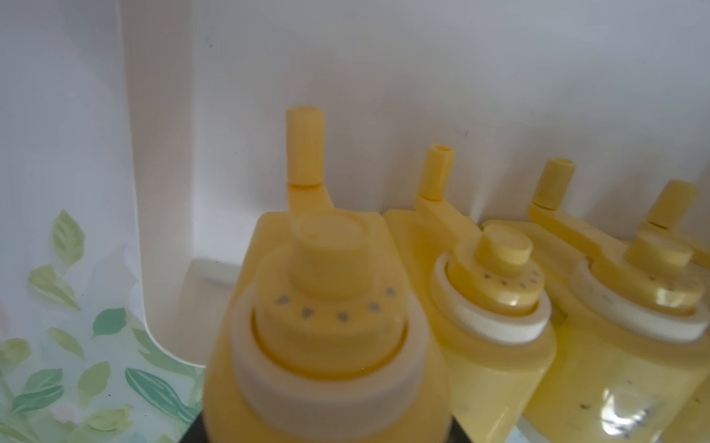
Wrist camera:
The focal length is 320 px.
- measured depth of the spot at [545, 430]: 130 mm
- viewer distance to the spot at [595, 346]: 112 mm
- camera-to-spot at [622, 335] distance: 110 mm
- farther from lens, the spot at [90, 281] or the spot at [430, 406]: The spot at [90, 281]
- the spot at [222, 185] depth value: 155 mm
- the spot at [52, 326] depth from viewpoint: 182 mm
